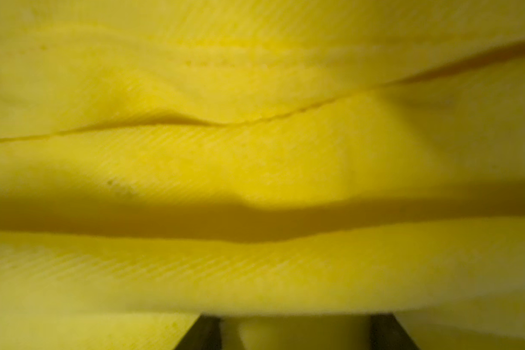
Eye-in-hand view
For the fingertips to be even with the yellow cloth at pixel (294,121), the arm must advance 1 centimeter.
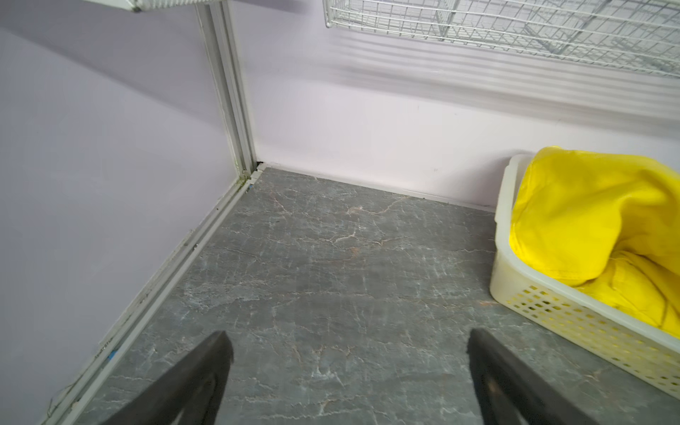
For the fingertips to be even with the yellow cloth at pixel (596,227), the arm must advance 17 centimeters.
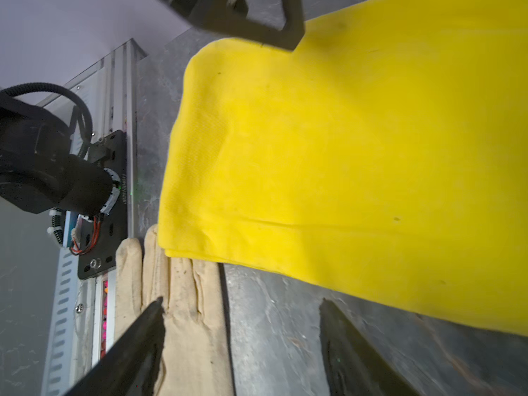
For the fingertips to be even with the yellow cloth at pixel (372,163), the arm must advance 11 centimeters.
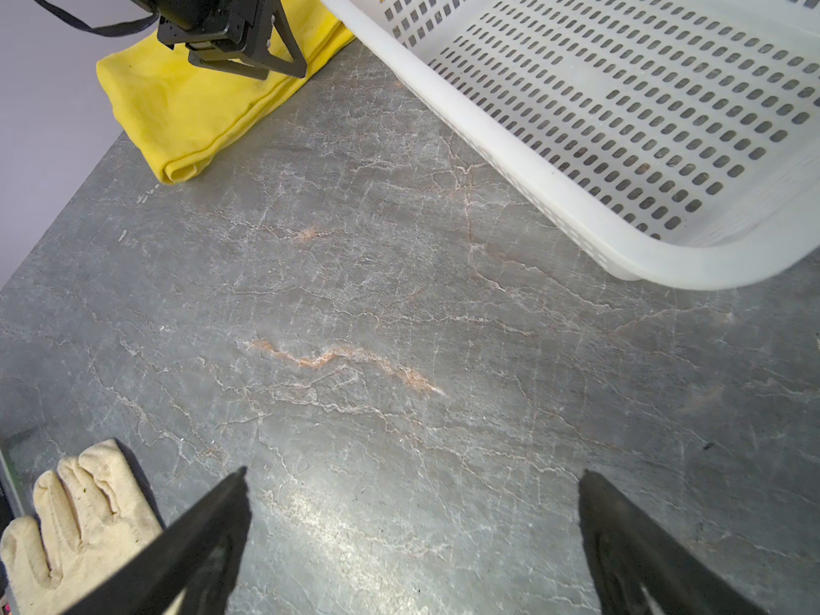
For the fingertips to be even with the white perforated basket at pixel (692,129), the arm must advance 19 centimeters.
